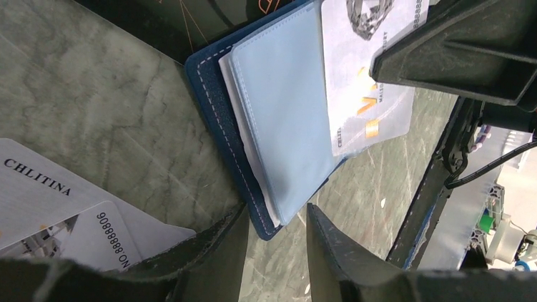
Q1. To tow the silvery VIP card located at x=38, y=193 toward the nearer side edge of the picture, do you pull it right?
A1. No.

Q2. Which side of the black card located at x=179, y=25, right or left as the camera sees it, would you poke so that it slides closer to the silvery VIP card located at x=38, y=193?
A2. Right.

